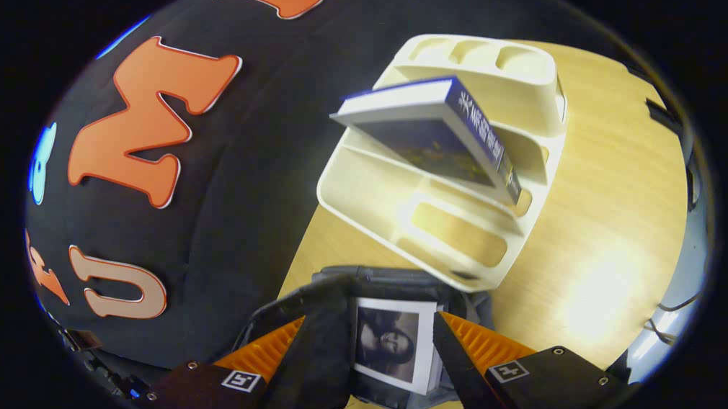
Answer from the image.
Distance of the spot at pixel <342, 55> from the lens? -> 0.460 m.
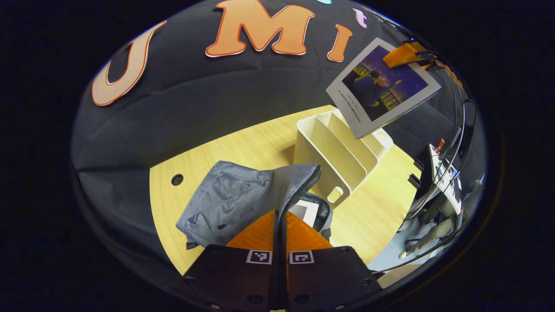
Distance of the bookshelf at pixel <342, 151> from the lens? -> 0.372 m.
